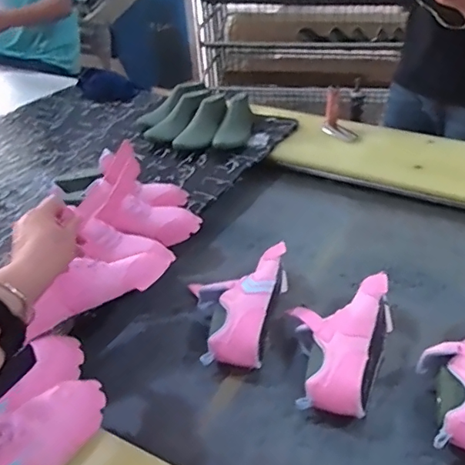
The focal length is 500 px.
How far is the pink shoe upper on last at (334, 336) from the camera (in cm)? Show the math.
Opposite edges: (363, 279), (363, 416)
True span ≈ 20.7 cm
Apparent span = 416 − 279 = 137 px
Depth = focal length × true span ÷ apparent span = 500 × 20.7 ÷ 137 = 75.5 cm
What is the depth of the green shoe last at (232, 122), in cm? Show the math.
Opposite edges: (245, 93), (224, 149)
True span ≈ 15.3 cm
Apparent span = √((245 − 224)² + (149 − 93)²) = 60 px
Depth = focal length × true span ÷ apparent span = 500 × 15.3 ÷ 60 = 127.5 cm
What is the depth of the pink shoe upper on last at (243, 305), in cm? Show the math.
Opposite edges: (260, 258), (260, 367)
True span ≈ 17.7 cm
Apparent span = 367 − 258 = 109 px
Depth = focal length × true span ÷ apparent span = 500 × 17.7 ÷ 109 = 81.2 cm
